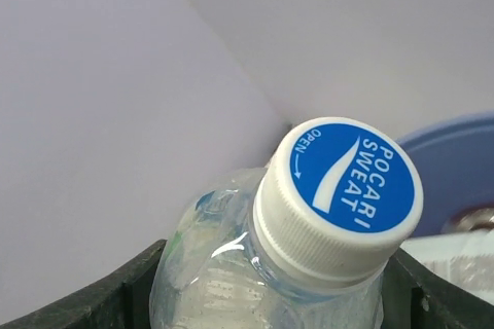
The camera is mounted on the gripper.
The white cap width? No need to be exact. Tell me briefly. About 0.03 m, judging by the image.
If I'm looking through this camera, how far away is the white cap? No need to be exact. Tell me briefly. Looks like 0.09 m.
